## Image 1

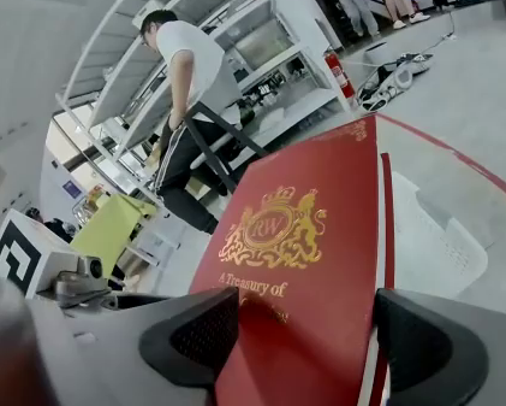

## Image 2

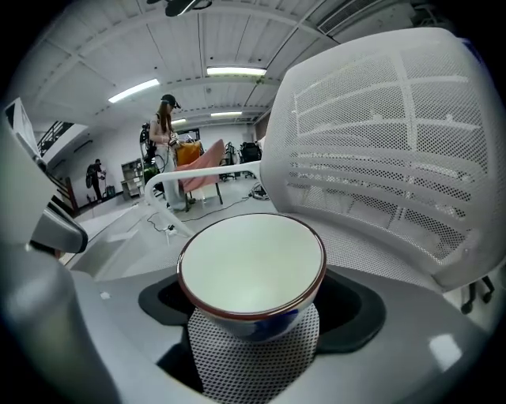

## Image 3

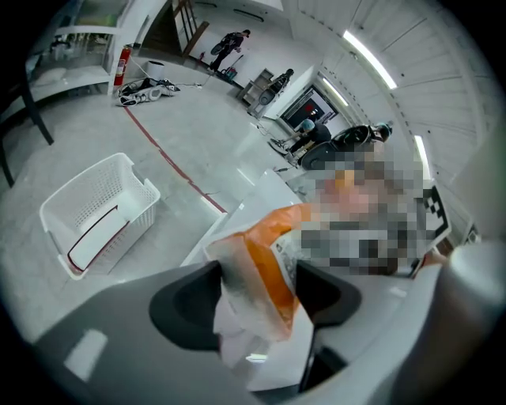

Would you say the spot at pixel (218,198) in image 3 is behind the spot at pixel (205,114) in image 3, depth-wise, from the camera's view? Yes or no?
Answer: No
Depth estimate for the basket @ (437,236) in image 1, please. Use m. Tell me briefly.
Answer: It's 0.199 m away.
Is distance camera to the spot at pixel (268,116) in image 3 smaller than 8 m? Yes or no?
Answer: Yes
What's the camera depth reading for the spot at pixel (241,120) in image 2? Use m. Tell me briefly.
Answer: It's 4.894 m away.
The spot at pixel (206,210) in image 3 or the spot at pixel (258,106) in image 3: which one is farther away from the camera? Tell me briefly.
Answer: The spot at pixel (258,106) in image 3 is further away.
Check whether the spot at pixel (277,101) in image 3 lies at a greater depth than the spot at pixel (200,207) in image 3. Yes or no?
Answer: Yes
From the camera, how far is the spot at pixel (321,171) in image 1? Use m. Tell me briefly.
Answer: The spot at pixel (321,171) in image 1 sits about 0.111 m away.
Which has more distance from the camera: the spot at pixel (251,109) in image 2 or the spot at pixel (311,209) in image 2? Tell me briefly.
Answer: The spot at pixel (251,109) in image 2 is the more distant one.
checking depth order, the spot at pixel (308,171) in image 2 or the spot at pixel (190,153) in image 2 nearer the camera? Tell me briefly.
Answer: the spot at pixel (308,171) in image 2
